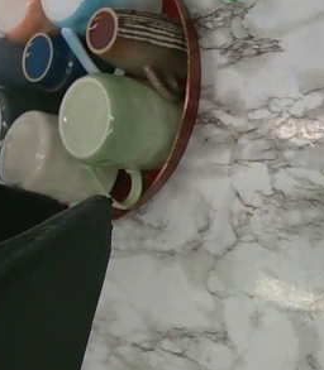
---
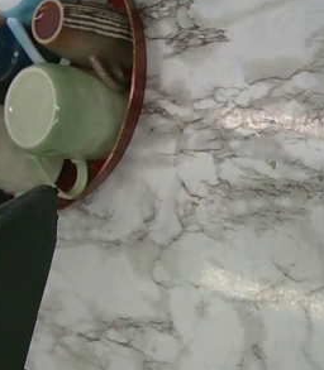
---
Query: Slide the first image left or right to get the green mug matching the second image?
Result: left
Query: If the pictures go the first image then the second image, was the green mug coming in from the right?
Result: yes
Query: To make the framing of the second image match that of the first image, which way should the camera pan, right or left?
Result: left
